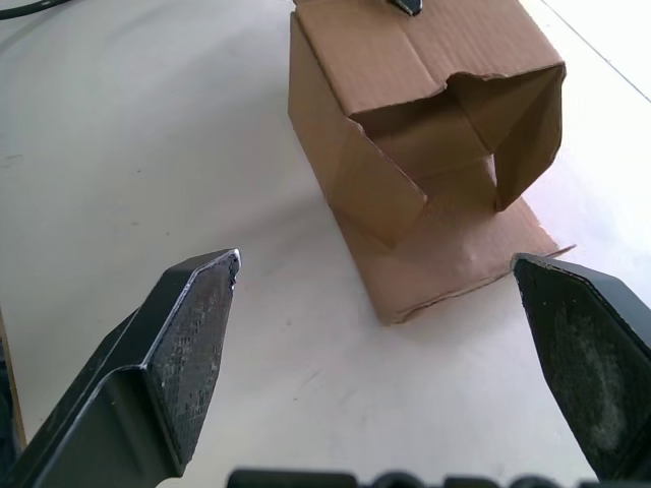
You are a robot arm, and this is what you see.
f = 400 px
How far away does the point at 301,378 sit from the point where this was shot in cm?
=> 15.8 centimeters.
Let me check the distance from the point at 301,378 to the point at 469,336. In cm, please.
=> 7.4 centimeters.
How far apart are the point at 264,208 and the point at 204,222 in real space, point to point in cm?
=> 2.9 centimeters.
